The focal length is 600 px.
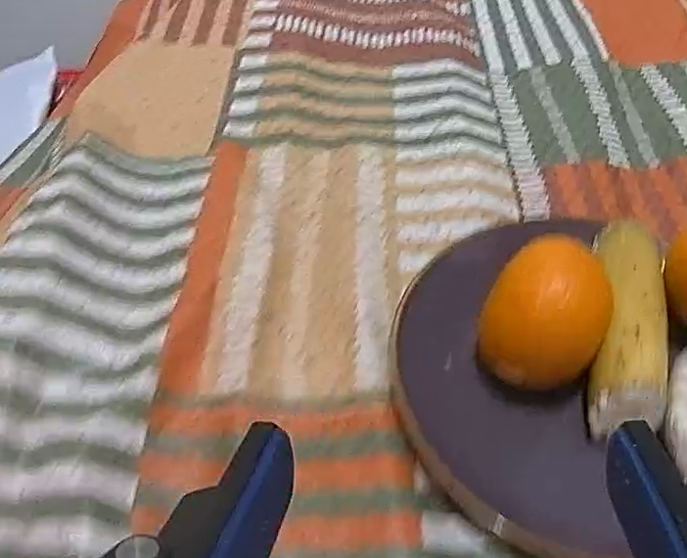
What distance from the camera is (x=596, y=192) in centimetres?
34.8

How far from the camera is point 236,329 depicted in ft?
0.906

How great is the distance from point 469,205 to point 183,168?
0.584 feet

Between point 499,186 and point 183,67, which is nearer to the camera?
point 499,186

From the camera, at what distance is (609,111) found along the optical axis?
0.400 metres

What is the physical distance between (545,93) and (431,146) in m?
0.116

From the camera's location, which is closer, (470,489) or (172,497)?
(470,489)

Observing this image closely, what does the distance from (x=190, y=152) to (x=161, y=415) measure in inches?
7.59

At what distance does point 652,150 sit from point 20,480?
42.6cm

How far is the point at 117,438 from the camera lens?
0.771ft

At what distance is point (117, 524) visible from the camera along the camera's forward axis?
21.2 cm

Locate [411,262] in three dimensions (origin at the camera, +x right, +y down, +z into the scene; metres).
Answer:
(0.035, -0.008, 0.313)

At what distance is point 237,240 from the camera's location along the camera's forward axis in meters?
0.315

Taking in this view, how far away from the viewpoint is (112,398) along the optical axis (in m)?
0.248

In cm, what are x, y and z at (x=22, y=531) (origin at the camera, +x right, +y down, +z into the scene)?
(-13.8, 10.1, 20.9)

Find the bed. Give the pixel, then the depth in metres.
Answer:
(295,195), 0.355 metres

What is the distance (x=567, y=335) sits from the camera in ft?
0.712

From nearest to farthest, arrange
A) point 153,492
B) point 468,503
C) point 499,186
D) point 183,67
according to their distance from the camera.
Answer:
point 468,503 < point 153,492 < point 499,186 < point 183,67
